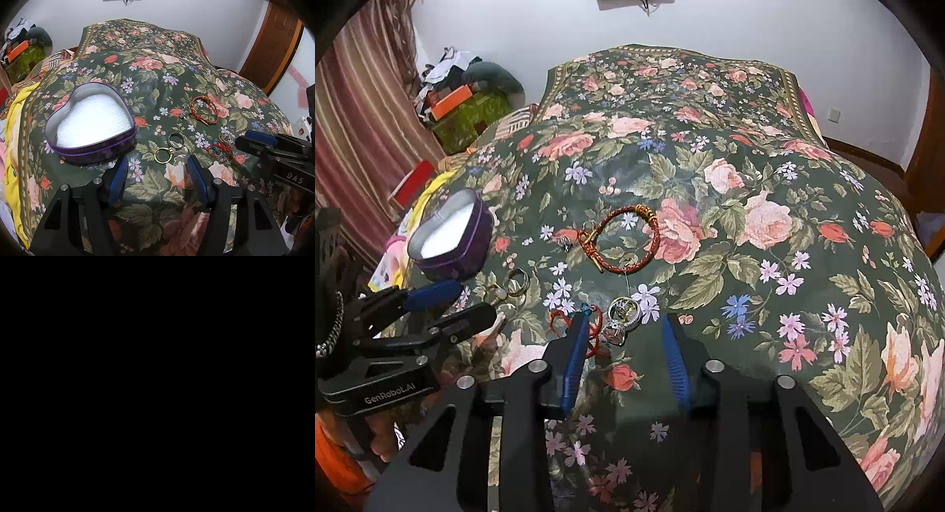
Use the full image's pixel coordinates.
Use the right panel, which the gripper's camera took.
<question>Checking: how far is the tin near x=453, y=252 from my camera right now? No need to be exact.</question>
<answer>Approximately 17 centimetres.</answer>
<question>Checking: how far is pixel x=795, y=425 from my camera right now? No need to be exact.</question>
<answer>Approximately 4 centimetres.</answer>
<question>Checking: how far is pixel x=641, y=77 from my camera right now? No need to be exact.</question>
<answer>Approximately 53 centimetres.</answer>
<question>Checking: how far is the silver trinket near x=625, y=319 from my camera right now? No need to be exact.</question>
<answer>Approximately 15 centimetres.</answer>
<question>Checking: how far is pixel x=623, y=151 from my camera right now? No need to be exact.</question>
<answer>Approximately 21 centimetres.</answer>
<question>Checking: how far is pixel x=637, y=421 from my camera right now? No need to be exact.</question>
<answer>Approximately 10 centimetres.</answer>
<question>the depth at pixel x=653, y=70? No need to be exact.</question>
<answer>Approximately 54 centimetres.</answer>
